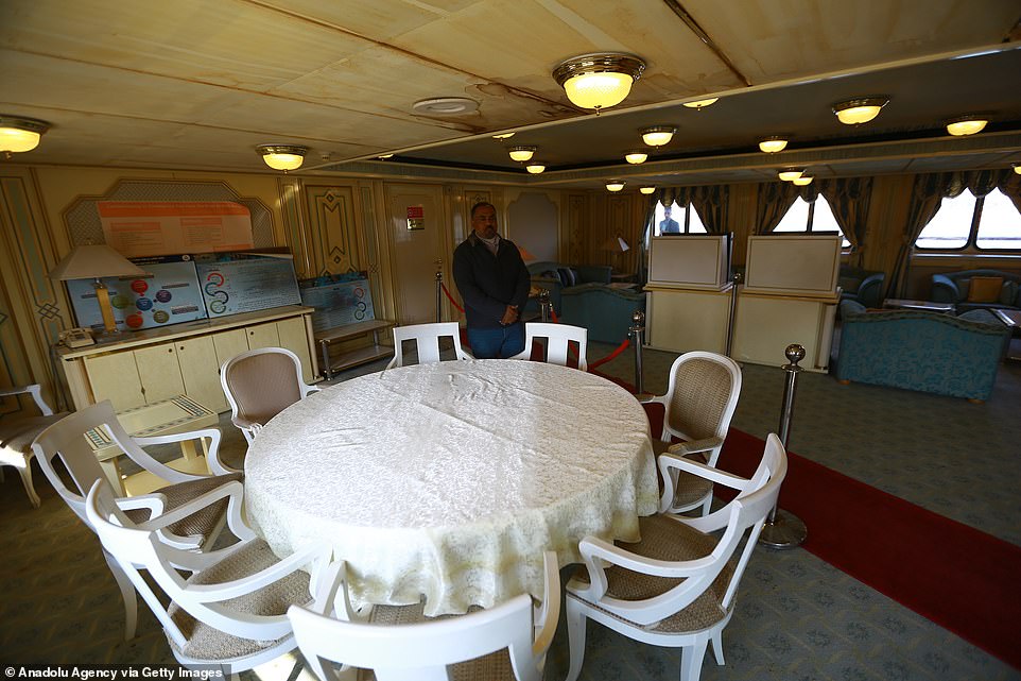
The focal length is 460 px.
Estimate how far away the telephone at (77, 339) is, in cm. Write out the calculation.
Opposite edges: (60, 339), (92, 335)
Actual span parallel to the image plane ≈ 22.9 cm
Apparent span = √((92 − 60)² + (339 − 335)²) = 32 px
Depth = focal length × actual span ÷ apparent span = 460 × 22.9 ÷ 32 = 329.2 cm
